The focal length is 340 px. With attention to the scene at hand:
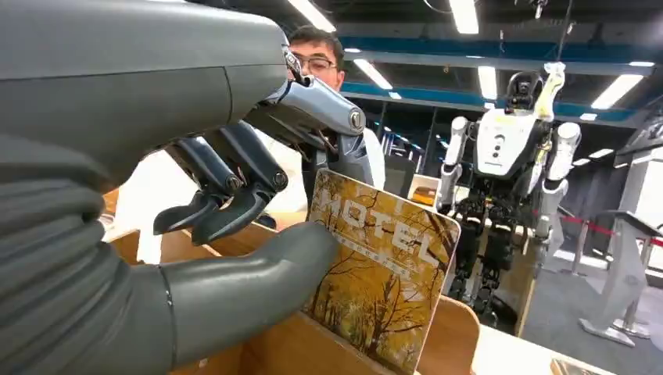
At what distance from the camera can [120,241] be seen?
0.200 meters

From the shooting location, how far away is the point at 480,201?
1954 millimetres

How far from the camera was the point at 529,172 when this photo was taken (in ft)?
5.690

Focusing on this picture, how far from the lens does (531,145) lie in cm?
172.6

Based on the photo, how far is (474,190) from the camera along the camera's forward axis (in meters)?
1.993

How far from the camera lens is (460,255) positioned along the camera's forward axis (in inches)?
79.68

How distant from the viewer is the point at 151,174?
58.1 cm

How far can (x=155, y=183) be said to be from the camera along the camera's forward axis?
1.934 ft

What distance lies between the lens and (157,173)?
1.935ft
